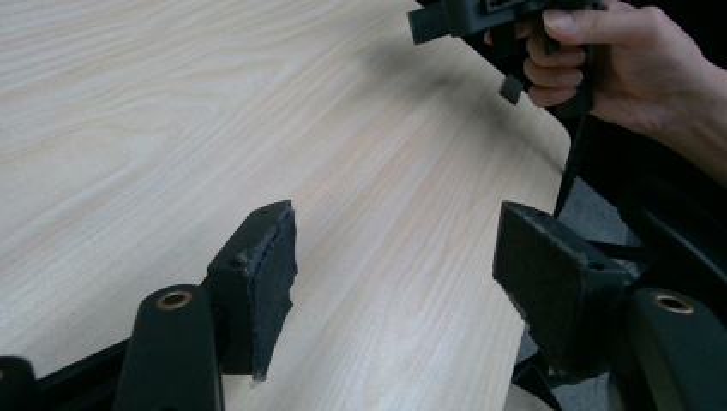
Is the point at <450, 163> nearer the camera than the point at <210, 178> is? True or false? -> False
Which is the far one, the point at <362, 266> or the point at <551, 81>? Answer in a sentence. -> The point at <551, 81> is more distant.
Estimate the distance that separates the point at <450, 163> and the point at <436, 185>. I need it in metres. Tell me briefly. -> approx 0.029 meters
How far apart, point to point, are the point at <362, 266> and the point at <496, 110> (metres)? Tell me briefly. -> Around 0.230 meters.
